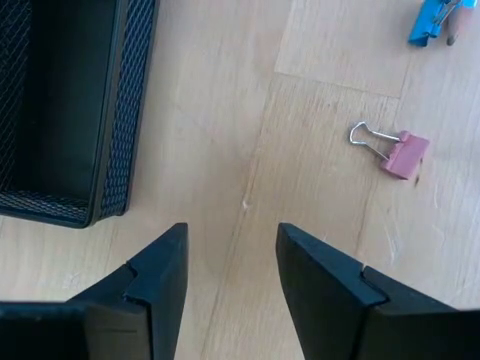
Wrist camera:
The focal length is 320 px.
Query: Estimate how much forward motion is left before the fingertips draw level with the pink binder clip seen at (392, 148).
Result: Around 2.1 cm
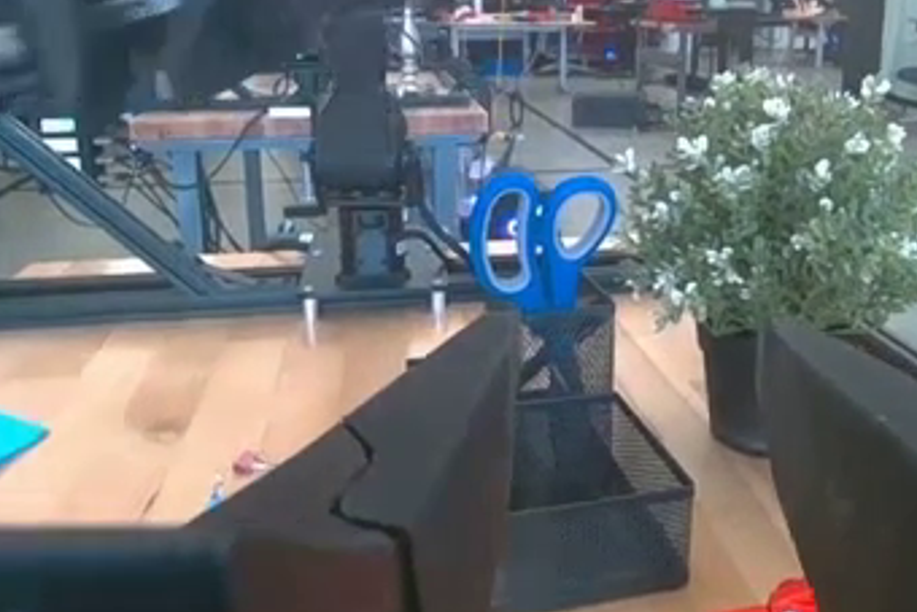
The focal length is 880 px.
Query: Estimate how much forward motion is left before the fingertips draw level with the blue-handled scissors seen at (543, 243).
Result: Around 31.9 cm
